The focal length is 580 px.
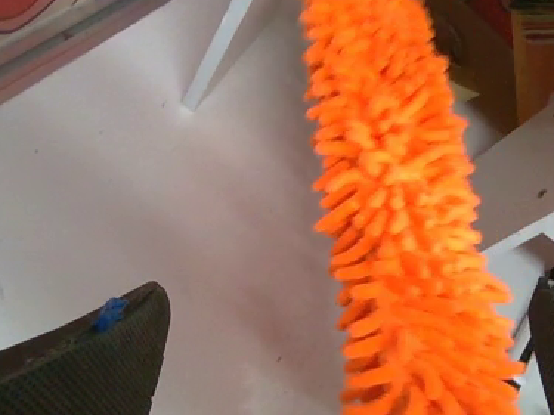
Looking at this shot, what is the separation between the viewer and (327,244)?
445mm

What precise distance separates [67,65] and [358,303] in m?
0.278

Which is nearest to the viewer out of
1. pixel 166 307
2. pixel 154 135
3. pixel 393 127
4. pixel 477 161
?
pixel 166 307

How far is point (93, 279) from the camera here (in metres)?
0.364

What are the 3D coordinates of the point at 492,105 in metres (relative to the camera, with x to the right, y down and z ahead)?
(0.238, -0.113, 0.620)

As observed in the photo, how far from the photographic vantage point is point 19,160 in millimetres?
379

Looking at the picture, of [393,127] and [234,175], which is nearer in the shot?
[393,127]

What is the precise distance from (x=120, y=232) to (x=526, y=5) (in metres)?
0.388

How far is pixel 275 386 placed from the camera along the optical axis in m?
0.378

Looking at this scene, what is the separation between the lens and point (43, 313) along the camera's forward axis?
344 mm

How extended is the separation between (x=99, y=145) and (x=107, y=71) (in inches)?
2.47

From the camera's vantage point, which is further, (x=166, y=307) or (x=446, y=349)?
(x=446, y=349)

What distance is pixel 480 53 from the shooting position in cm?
65.6

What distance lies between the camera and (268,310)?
1.314 ft

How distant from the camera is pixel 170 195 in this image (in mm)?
410

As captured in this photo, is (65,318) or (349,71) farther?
(65,318)

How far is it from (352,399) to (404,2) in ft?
0.771

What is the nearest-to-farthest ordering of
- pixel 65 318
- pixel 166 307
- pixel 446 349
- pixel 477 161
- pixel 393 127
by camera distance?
pixel 166 307 → pixel 446 349 → pixel 393 127 → pixel 65 318 → pixel 477 161

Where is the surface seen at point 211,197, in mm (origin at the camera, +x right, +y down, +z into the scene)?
(-45, -7, 423)

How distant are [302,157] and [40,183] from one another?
0.631ft

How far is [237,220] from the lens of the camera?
423 mm

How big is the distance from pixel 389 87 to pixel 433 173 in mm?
56

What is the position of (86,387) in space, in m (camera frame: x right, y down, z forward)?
(-0.034, 0.032, 0.108)
